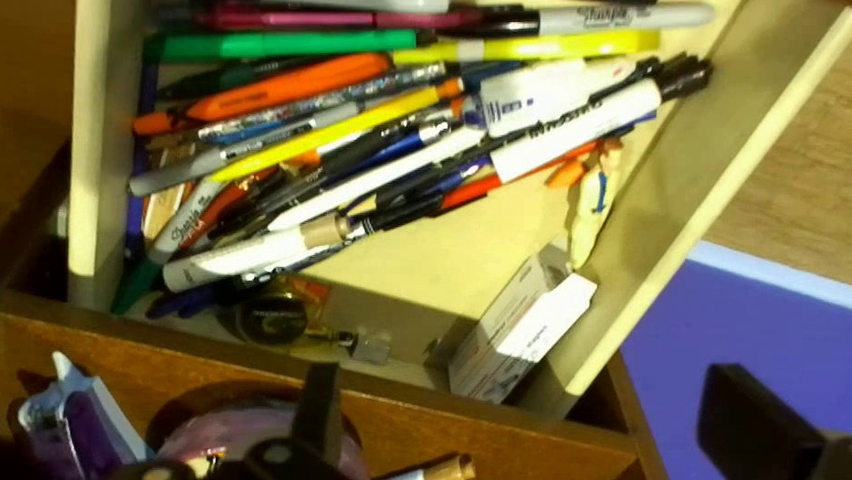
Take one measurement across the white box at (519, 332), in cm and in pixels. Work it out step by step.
Physical size ≈ 4.9 cm
Edges: (490, 305), (544, 355)
Size in pixels = √((544 - 490)² + (355 - 305)²) = 74 px
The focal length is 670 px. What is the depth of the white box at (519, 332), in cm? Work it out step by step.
Depth = focal length · physical size / size in pixels = 670 · 4.9 / 74 = 44.4 cm
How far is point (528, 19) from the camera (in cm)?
32.6
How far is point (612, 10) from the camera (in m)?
0.325
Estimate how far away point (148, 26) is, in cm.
32.7
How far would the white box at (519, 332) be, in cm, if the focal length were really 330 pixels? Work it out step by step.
Depth = focal length · physical size / size in pixels = 330 · 4.9 / 74 = 21.9 cm
